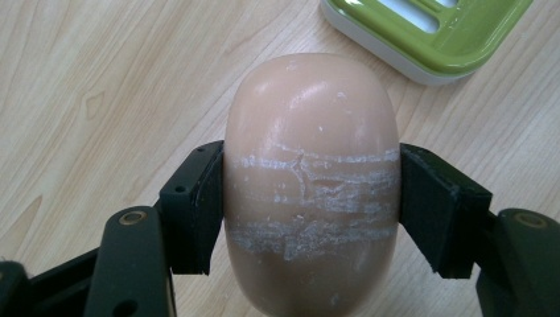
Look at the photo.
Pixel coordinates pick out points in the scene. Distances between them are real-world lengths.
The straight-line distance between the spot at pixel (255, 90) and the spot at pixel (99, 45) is 6.4 inches.
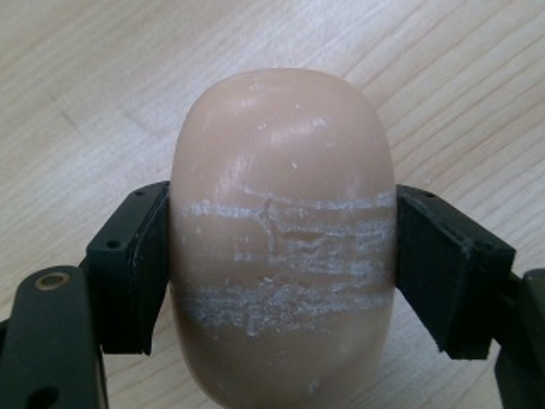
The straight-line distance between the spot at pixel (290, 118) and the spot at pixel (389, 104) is 2.4 inches.
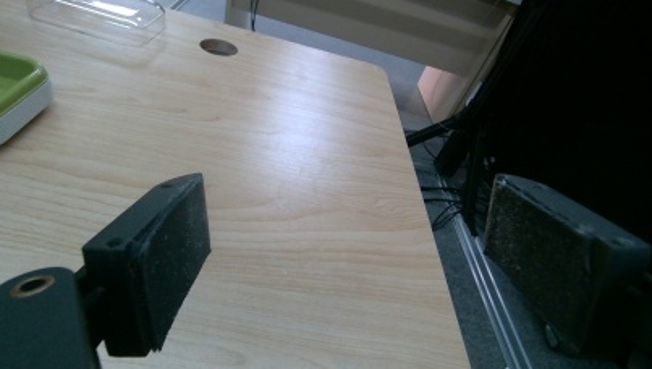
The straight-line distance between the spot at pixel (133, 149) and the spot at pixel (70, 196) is 2.4 inches.
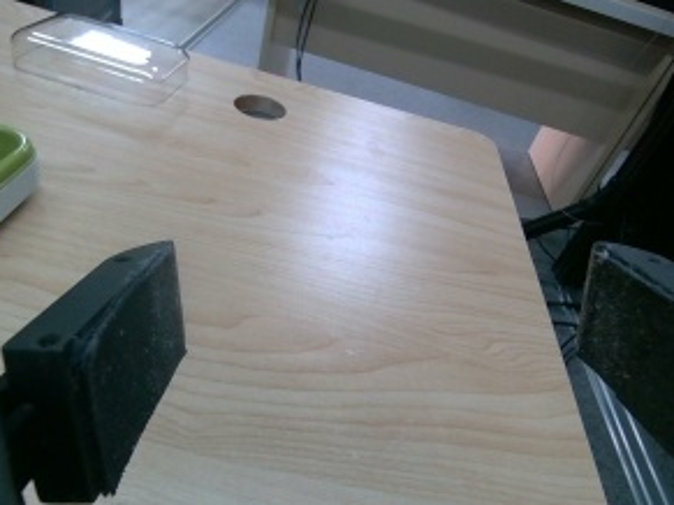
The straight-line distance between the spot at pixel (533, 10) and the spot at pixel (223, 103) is 37.1 inches.
